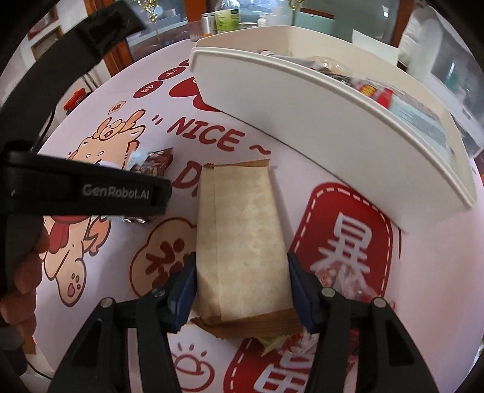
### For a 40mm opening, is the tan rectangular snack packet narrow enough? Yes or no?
no

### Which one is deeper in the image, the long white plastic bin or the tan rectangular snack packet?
the long white plastic bin

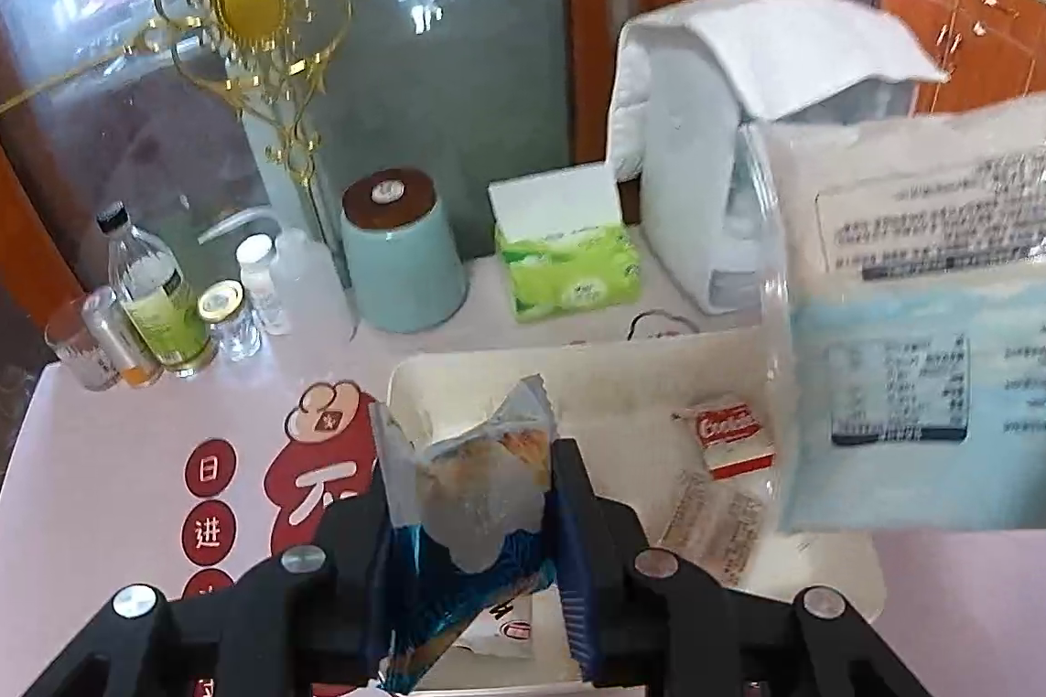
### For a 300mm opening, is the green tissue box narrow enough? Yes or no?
yes

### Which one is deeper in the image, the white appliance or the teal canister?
the teal canister

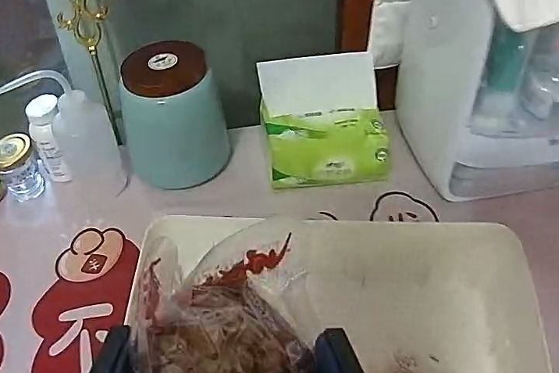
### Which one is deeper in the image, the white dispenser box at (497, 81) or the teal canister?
the teal canister

